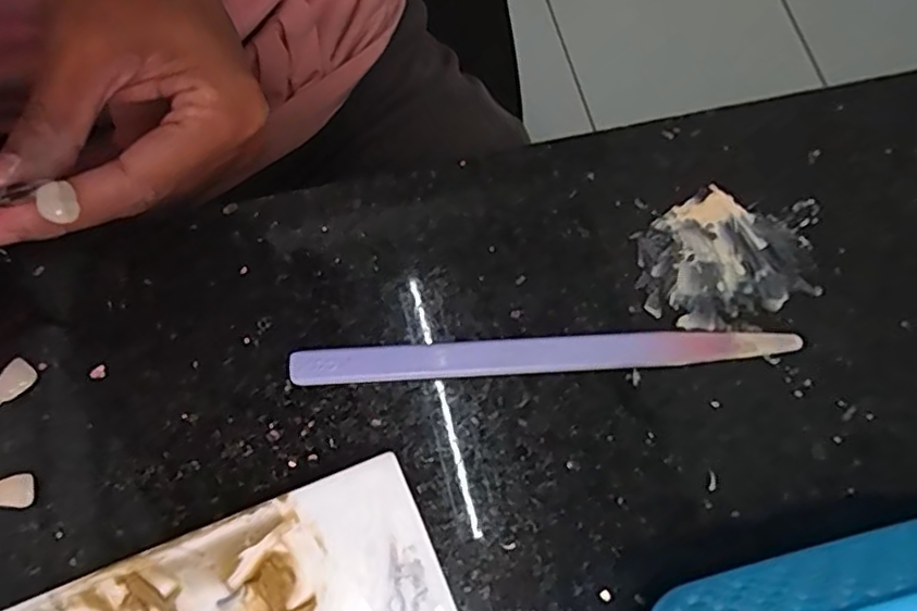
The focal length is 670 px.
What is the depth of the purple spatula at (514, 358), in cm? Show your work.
Endpoints: (287, 368), (804, 342)
Real span ≈ 14.4 cm
Span in pixels = √((804 - 287)² + (368 - 342)²) = 518 px
Depth = focal length × real span / span in pixels = 670 × 14.4 / 518 = 18.6 cm
